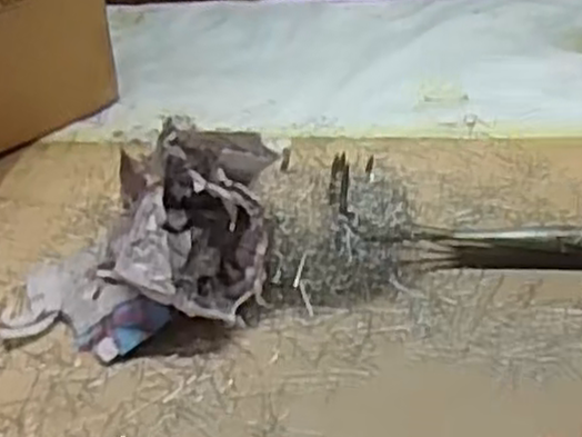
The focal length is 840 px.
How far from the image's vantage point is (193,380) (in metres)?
0.538

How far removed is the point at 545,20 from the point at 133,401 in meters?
0.748

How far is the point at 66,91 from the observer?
860 mm

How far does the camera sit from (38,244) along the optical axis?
2.277 feet

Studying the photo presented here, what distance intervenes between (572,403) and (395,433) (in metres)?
0.106

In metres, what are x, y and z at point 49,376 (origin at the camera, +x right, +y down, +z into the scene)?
(-0.154, 0.101, 0.553)

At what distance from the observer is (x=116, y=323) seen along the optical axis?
0.574 metres

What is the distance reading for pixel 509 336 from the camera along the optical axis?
1.782ft

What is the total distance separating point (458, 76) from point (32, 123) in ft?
1.458

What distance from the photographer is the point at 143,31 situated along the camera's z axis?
1.114 m

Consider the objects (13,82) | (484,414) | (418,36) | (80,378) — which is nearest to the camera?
(484,414)

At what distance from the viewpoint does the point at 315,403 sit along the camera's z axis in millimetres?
511

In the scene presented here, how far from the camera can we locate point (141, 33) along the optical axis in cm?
110.6

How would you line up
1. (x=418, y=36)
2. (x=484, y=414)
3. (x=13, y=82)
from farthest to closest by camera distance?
(x=418, y=36) → (x=13, y=82) → (x=484, y=414)

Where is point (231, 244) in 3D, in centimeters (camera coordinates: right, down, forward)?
(-4.0, 1.7, 57.9)

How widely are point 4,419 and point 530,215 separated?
0.410 meters

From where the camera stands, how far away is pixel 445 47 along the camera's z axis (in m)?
0.983

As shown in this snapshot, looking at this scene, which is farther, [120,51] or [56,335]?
[120,51]

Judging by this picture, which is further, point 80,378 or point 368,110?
point 368,110

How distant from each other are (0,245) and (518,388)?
429 millimetres

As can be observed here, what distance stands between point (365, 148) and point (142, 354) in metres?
0.322

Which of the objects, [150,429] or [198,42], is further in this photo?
[198,42]

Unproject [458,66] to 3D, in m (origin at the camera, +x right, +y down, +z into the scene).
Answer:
(0.188, -0.172, 0.930)
